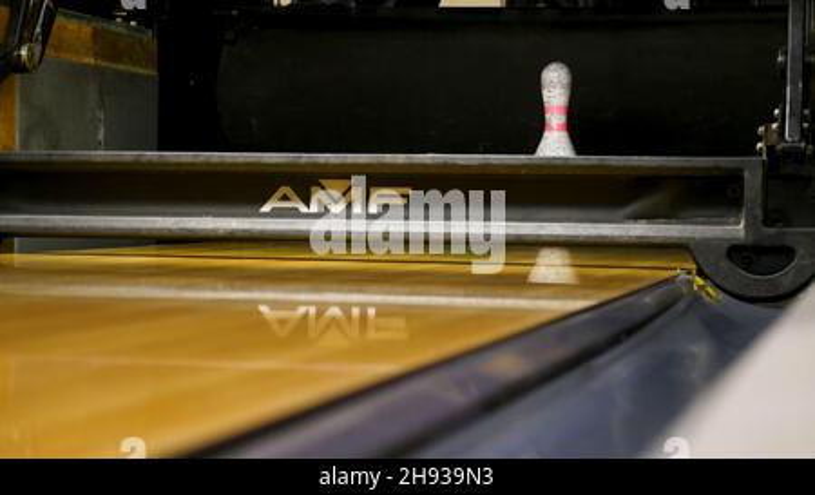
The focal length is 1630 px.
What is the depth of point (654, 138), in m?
3.946
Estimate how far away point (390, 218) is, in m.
2.748
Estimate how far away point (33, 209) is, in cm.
294.2
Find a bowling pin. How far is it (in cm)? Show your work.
Location: (556, 111)
Endpoints: (555, 155), (556, 62)
Span in the image = √((556 - 555)² + (155 - 62)²) = 93 px
True span ≈ 19.5 cm
Distance = focal length × true span / span in the image = 1630 × 19.5 / 93 = 341.8 cm
